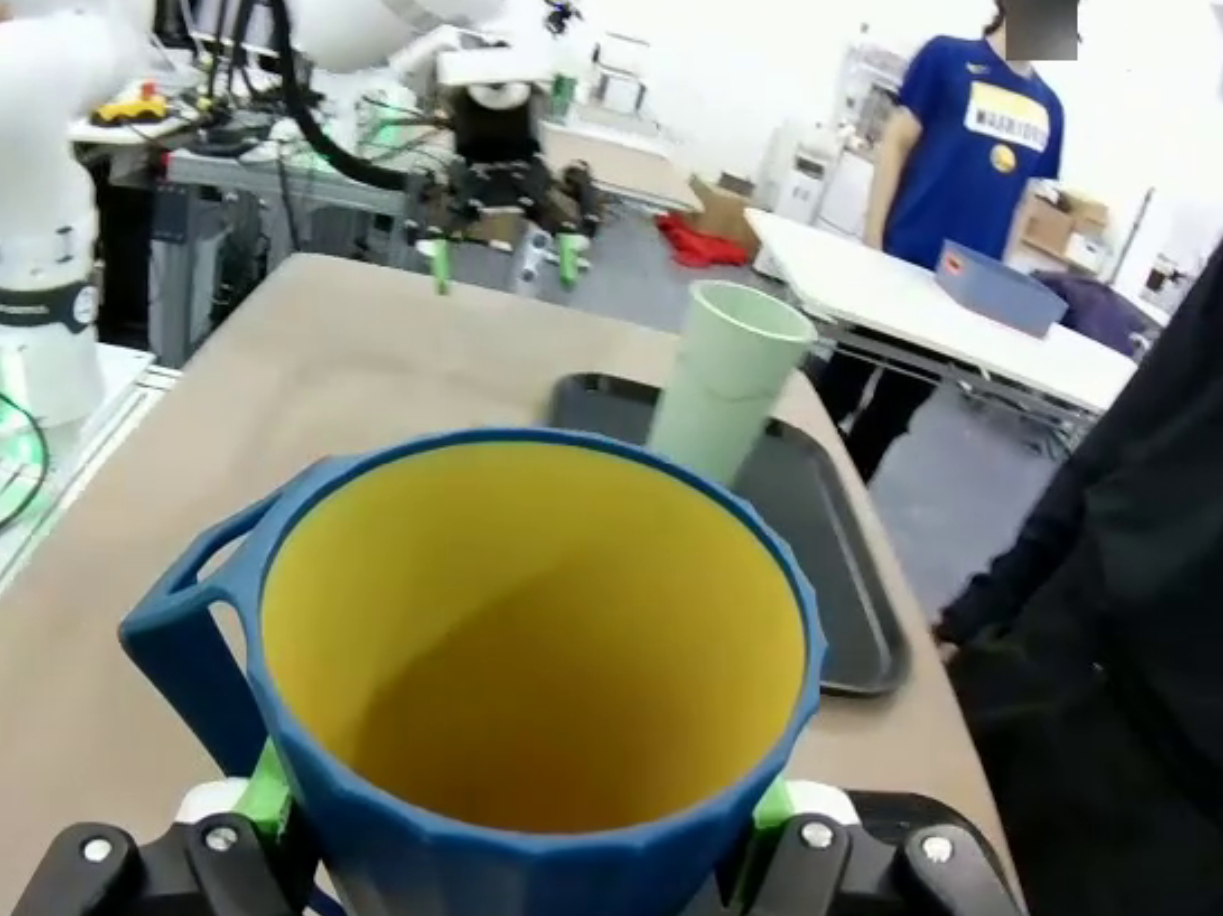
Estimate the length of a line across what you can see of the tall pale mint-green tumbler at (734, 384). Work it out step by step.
Physical span ≈ 7.3 cm
Edges: (678, 356), (774, 404)
Apparent span = √((774 - 678)² + (404 - 356)²) = 107 px
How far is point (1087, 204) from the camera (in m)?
3.188
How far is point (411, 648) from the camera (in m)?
0.139
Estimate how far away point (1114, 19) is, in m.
2.910
